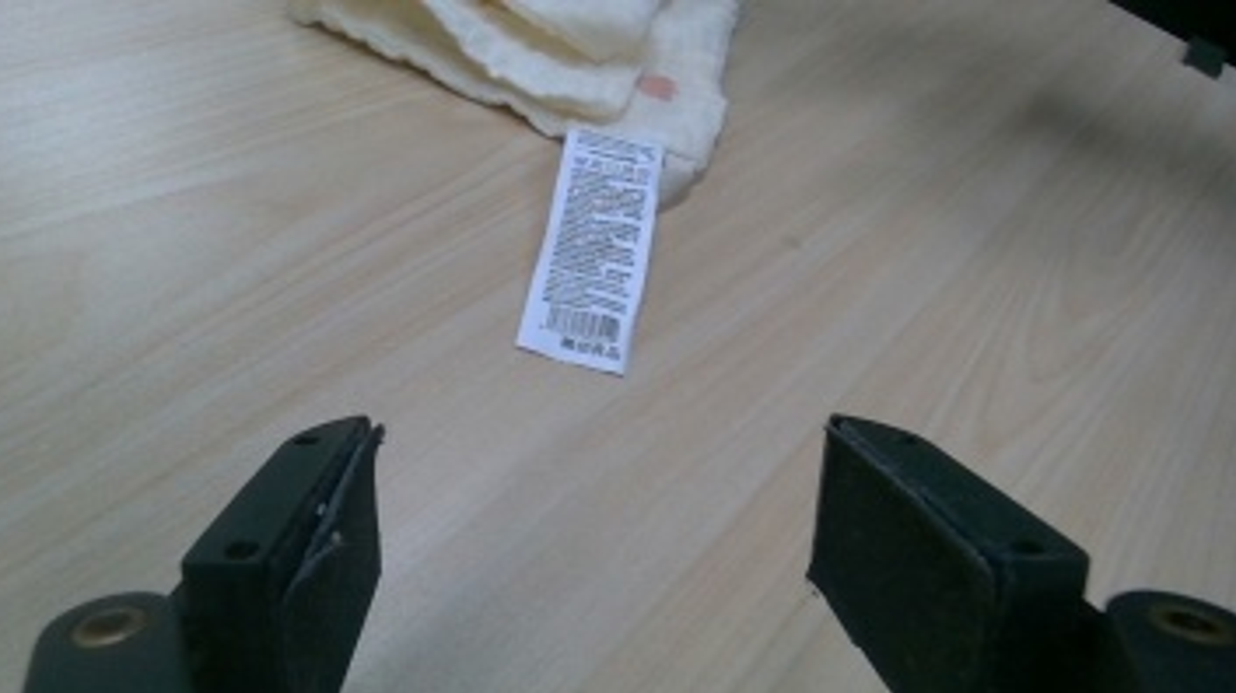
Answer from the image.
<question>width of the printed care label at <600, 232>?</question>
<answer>Roughly 0.027 metres.</answer>
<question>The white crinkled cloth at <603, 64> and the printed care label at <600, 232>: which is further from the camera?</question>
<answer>Farther: the white crinkled cloth</answer>
